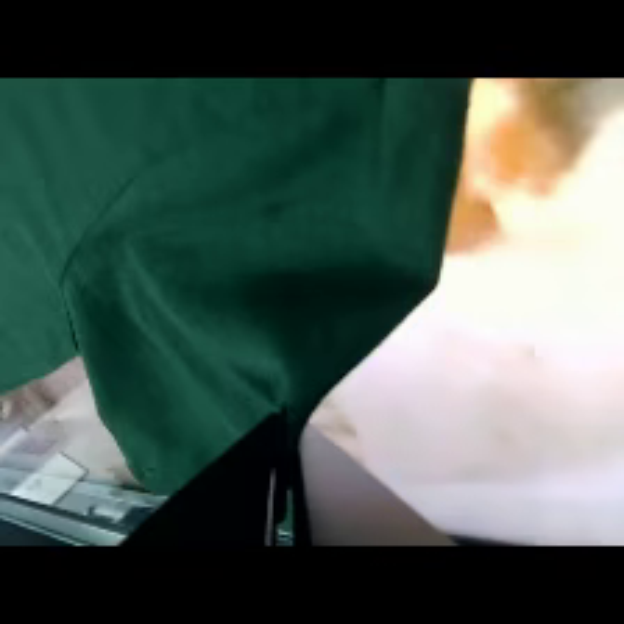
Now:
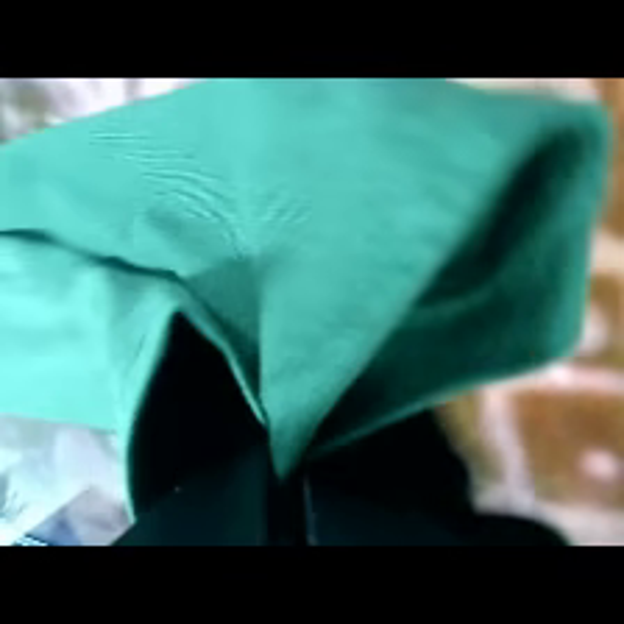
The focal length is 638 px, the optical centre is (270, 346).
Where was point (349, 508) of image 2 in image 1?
on the gripper
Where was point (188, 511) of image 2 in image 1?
on the gripper
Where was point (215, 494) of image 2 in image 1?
on the gripper
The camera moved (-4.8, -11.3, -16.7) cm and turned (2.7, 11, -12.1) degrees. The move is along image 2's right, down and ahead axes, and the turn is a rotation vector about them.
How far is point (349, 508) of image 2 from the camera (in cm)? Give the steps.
In image 1: it moves with the camera, so can't triangulate
Estimated depth ≈ 13.3 cm
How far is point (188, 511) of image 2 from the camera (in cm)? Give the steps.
In image 1: it moves with the camera, so can't triangulate
Estimated depth ≈ 13.1 cm
